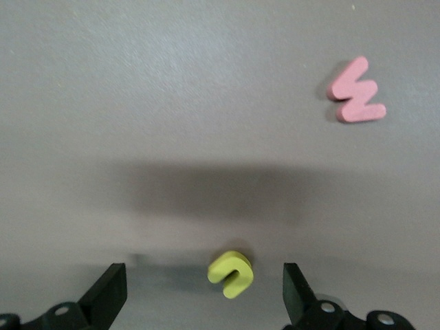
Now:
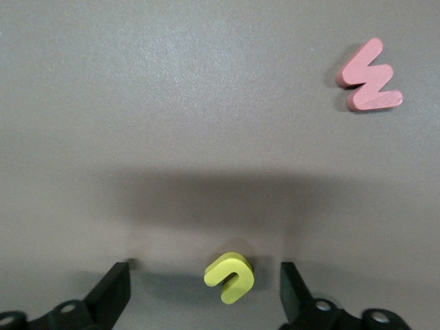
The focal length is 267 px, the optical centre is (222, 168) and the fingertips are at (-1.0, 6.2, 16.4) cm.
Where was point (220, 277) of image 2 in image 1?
[222, 274]
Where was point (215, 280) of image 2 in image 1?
[218, 278]
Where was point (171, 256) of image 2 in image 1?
[173, 252]
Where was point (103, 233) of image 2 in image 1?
[103, 228]
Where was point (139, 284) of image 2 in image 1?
[141, 275]
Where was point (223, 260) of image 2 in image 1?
[225, 259]
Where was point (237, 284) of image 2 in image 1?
[238, 281]
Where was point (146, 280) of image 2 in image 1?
[148, 272]
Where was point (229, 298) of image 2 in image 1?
[231, 293]
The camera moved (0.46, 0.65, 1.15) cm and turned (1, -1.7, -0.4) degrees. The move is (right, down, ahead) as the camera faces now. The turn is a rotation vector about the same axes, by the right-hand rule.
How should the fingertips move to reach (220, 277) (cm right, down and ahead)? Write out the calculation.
In image 1: (222, 274)
Lens distortion: small
With the camera's turn undone = (222, 274) rotated by (-1, 1.7, 0.4) degrees = (229, 280)
Parallax in x = 229 - 220 = 9 px, too small to triangulate
Estimated depth ≈ 14.6 cm
Right of the camera = (x - centre x) · depth / focal length = (220 - 222) · 14.6 / 267 = -0.1 cm
Down from the camera = (y - centre y) · depth / focal length = (277 - 168) · 14.6 / 267 = 6.0 cm
Offset = (right, down, depth) - fingertips = (-0.1, 6.0, 14.6) - (-1.0, 6.2, 16.4) = (0.9, -0.2, -1.8) cm
Between the fingers? yes
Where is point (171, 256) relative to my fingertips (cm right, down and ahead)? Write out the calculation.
In image 1: (173, 252)
Lens distortion: small
With the camera's turn undone = (173, 252) rotated by (-1, 1.7, 0.4) degrees = (180, 256)
Parallax in x = 180 - 171 = 9 px, too small to triangulate
Estimated depth ≈ 15.1 cm
Right of the camera = (x - centre x) · depth / focal length = (171 - 222) · 15.1 / 267 = -2.9 cm
Down from the camera = (y - centre y) · depth / focal length = (256 - 168) · 15.1 / 267 = 5.0 cm
Offset = (right, down, depth) - fingertips = (-2.9, 5.0, 15.1) - (-1.0, 6.2, 16.4) = (-1.9, -1.2, -1.3) cm
Between the fingers? maybe
